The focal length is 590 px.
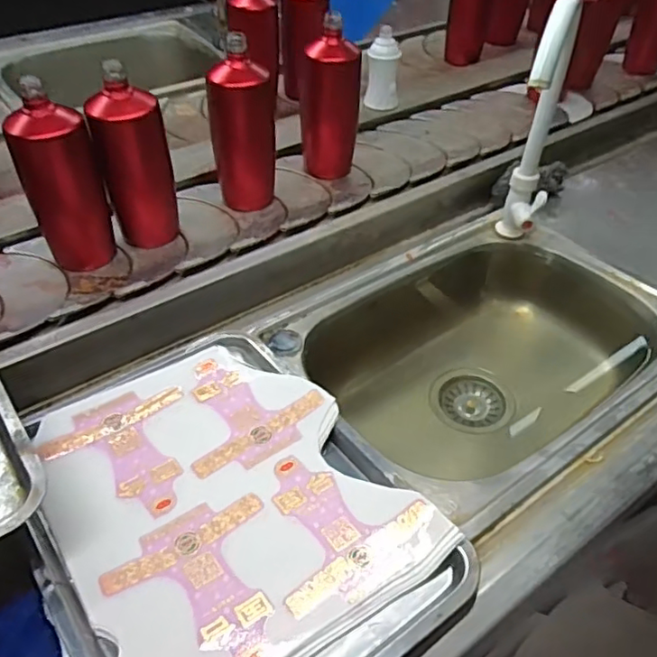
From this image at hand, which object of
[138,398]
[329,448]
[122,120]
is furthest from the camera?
[122,120]

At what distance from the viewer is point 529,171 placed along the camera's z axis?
31.06 inches

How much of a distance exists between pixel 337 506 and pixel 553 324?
1.525 feet

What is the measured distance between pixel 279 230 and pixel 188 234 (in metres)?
0.119

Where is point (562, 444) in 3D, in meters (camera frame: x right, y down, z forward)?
(0.223, 0.111, 0.551)

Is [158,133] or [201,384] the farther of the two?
[158,133]

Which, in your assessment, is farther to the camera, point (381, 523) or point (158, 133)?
point (158, 133)

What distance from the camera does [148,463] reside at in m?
0.534

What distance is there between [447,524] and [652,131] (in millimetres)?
996

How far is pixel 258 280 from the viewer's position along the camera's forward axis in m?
0.755

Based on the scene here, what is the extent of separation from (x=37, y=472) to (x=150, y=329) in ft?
0.859

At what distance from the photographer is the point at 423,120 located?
3.509 ft

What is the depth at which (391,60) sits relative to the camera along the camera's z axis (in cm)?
102.0

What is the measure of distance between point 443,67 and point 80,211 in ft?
2.904

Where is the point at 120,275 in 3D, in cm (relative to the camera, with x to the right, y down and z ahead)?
(-25.2, -6.2, 72.7)

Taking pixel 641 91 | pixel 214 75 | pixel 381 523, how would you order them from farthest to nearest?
1. pixel 641 91
2. pixel 214 75
3. pixel 381 523

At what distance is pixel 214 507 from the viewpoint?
19.68 inches

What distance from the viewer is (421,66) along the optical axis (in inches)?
50.31

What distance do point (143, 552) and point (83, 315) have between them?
11.98 inches

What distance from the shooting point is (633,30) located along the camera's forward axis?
4.088ft

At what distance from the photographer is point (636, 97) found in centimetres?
116.3

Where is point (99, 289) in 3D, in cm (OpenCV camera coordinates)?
(-26.7, -4.4, 69.8)

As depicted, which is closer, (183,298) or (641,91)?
(183,298)
